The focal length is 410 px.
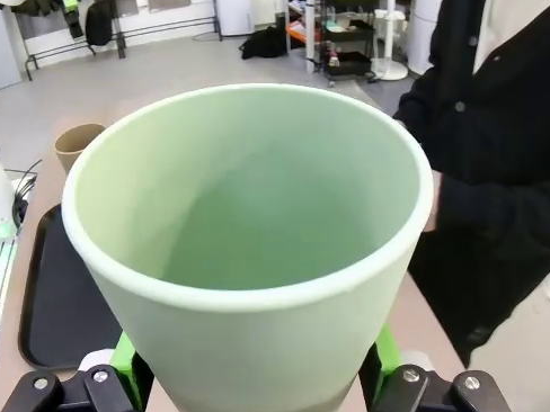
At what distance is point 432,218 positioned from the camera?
0.561 meters

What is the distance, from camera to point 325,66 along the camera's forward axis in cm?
290.9

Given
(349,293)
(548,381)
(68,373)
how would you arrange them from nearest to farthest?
(349,293) → (68,373) → (548,381)

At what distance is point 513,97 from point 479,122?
2.79 inches

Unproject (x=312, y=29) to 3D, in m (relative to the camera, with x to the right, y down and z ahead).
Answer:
(0.300, -1.334, 2.905)

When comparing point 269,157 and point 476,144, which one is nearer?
point 269,157

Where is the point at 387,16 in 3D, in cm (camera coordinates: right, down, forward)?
(84.4, -139.2, 272.6)

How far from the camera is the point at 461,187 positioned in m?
0.544

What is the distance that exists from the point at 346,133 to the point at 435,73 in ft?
2.236

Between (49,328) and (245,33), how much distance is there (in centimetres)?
400.3

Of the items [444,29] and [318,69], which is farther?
[318,69]

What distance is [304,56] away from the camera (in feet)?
10.935

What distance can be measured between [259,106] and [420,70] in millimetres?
3261

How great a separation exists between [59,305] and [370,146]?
553 mm

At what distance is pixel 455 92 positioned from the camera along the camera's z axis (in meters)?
0.572

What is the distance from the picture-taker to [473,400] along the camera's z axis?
0.270 ft

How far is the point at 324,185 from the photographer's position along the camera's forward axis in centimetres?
12.4

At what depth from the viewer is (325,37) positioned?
2792mm

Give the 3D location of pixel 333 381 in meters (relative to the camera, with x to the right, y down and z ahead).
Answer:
(0.014, 0.041, 0.090)

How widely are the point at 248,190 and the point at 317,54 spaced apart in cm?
314.0

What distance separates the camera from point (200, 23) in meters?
3.949

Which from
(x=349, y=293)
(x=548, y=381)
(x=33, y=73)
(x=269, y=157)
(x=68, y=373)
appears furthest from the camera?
(x=33, y=73)
